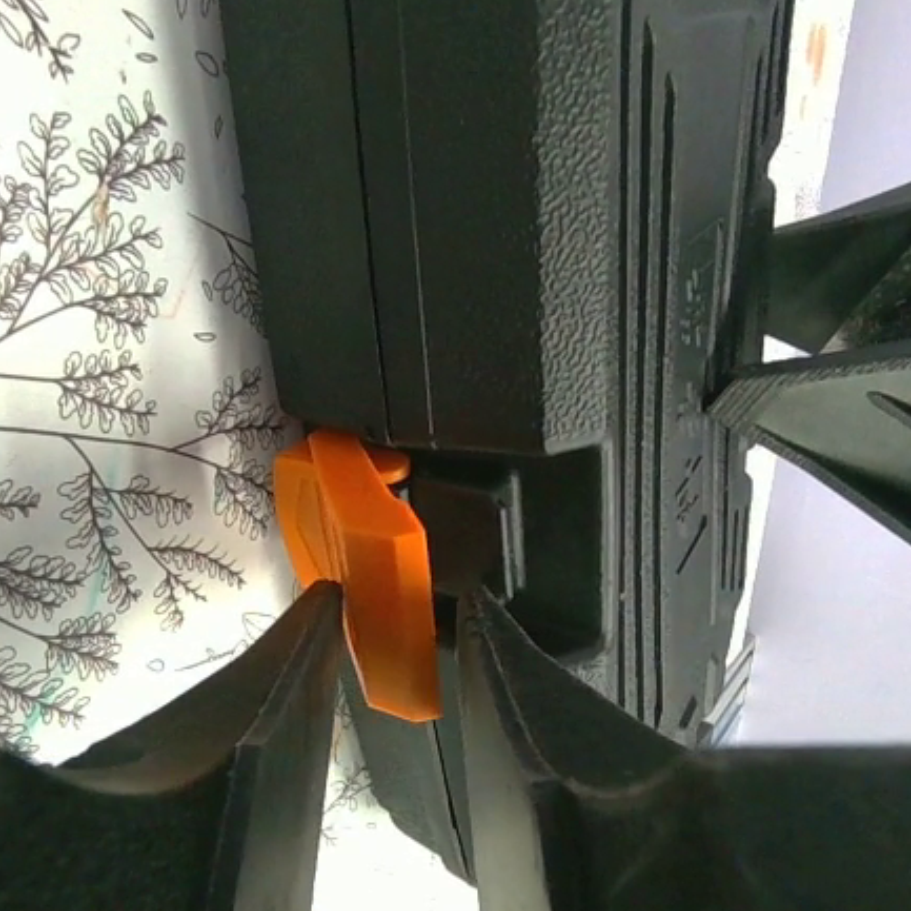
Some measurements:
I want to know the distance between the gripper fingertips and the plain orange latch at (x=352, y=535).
Approximately 2.5 centimeters.
